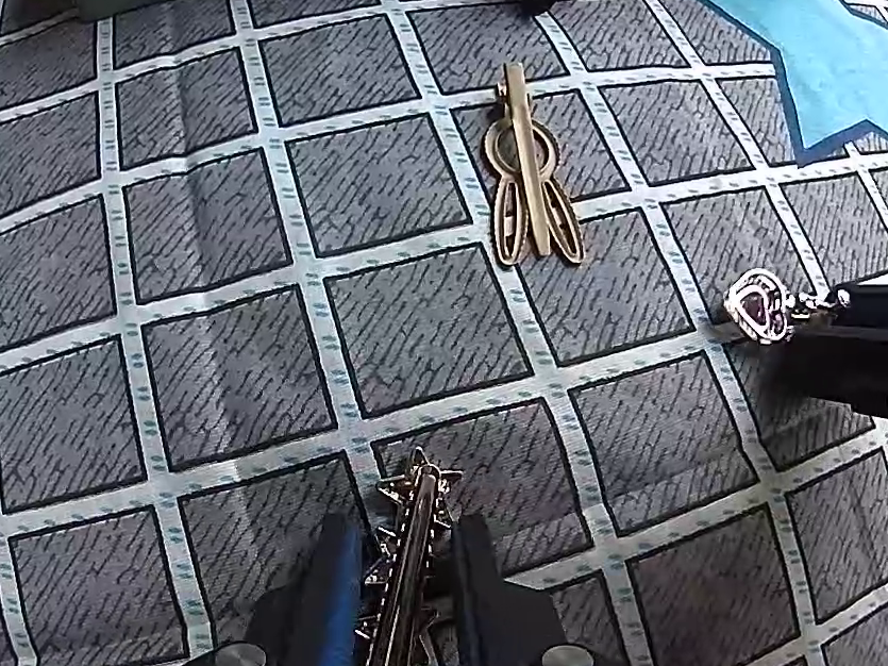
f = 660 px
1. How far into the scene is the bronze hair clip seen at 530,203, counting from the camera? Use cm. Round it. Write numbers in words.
fifteen centimetres
